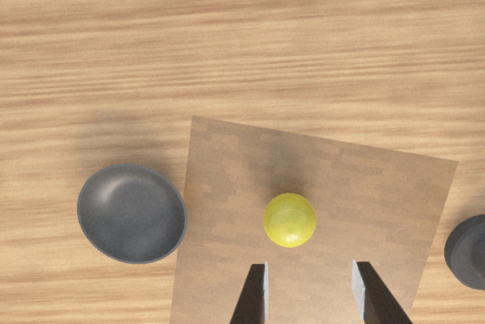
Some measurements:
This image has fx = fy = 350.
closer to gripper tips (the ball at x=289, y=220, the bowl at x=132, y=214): The ball.
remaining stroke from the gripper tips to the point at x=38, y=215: 26 cm.
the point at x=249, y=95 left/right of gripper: Left.
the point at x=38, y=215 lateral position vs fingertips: 29 cm left.
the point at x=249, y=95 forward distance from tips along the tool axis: 26 cm.
